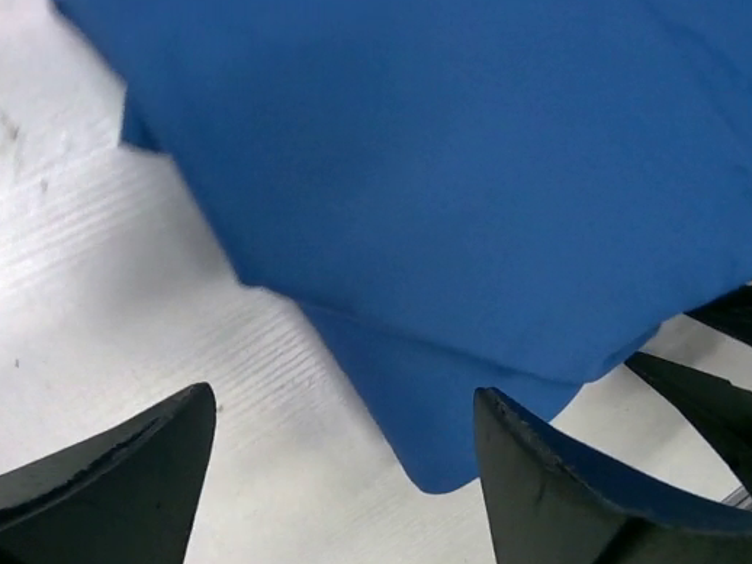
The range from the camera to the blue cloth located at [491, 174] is 8.4 in.
